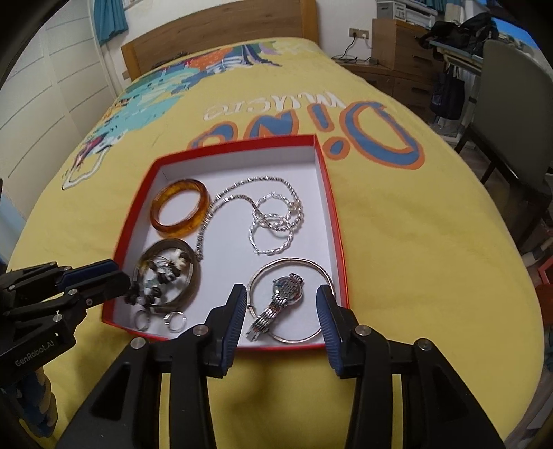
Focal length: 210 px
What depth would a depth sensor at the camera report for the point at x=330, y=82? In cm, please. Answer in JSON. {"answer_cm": 45.7}
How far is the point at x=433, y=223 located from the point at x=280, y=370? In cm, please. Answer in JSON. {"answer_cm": 19.5}
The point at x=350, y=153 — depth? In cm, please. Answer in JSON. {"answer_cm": 24.1}
